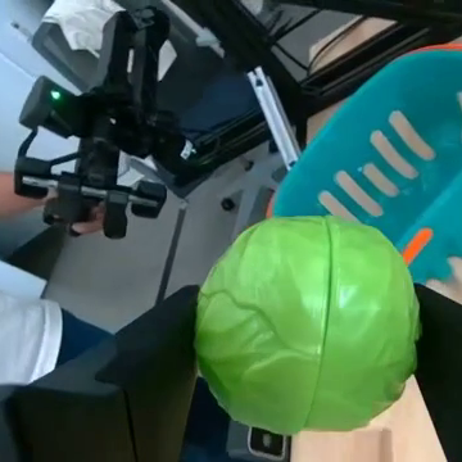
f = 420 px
Q: how wide would u say the green toy cabbage is
(in mm) Roughly is fine.
A: 49
Q: Estimate the camera's range to the green toy cabbage. (in mm) Roughly is fine.
A: 82
